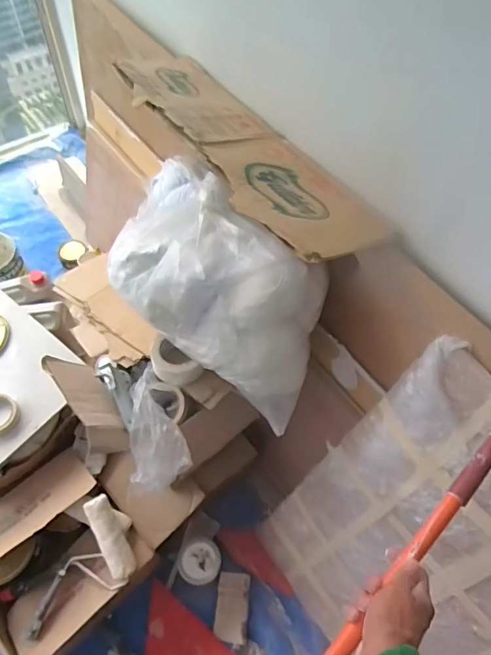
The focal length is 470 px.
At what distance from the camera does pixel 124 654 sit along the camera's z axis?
46.25 inches

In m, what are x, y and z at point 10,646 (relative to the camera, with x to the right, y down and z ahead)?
(-0.514, 0.697, 1.033)

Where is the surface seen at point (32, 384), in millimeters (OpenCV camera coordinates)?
(-506, 136, 1122)

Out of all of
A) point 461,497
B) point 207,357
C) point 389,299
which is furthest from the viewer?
point 389,299

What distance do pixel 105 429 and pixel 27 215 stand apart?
1398mm

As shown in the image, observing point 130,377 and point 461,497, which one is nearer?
point 461,497

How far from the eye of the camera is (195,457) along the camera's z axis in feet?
3.156

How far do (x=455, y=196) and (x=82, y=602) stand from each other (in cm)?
117.1

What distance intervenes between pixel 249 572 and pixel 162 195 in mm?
1007

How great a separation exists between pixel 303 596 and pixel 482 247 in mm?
974

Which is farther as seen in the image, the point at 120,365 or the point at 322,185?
the point at 120,365

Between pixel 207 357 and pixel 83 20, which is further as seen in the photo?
pixel 83 20

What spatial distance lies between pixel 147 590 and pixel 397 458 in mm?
779

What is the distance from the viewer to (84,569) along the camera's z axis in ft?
3.565

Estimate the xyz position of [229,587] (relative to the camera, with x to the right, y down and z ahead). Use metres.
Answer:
(-0.041, 0.672, 1.221)

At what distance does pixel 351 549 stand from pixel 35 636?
70.9cm

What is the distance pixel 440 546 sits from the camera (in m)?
0.848

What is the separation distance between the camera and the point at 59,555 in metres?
1.120

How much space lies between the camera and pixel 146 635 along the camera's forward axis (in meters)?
1.193

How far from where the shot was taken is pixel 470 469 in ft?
1.885

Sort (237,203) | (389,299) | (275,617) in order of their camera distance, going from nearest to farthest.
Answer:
(237,203) → (389,299) → (275,617)

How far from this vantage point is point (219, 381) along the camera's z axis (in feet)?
3.094

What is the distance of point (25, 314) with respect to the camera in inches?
48.79
